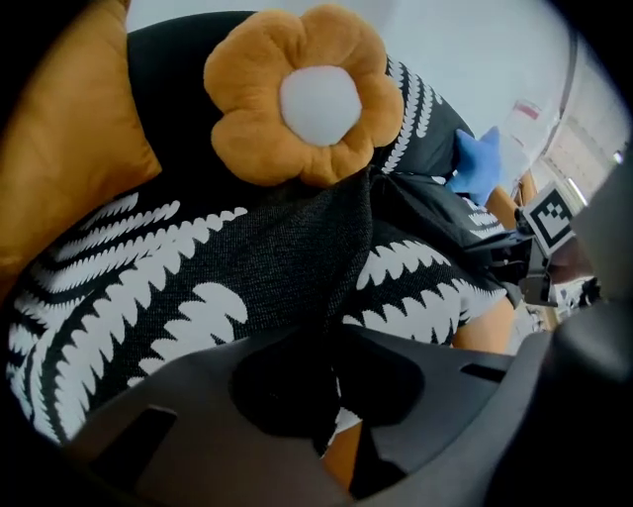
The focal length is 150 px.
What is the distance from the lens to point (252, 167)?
0.181 meters

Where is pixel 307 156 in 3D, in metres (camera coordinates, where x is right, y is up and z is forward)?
(-0.015, 0.138, 0.196)

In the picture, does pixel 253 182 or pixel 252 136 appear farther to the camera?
pixel 253 182

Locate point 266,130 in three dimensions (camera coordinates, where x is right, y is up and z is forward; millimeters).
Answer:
(-63, 151, 151)

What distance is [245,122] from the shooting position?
137mm

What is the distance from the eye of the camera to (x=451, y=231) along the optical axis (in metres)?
0.212

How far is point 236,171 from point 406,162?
0.419 m

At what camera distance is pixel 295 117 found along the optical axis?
15.5cm

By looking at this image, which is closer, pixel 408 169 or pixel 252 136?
pixel 252 136

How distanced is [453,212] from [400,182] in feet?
0.515

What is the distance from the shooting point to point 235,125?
5.39 inches

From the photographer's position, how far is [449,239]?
18.4cm

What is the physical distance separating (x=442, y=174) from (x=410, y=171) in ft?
0.640

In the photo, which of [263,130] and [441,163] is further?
[441,163]

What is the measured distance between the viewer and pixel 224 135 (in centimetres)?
14.4

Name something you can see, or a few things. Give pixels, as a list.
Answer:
- orange flower cushion (306, 95)
- orange pillow (69, 149)

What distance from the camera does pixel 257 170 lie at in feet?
0.610

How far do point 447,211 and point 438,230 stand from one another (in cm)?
16.3
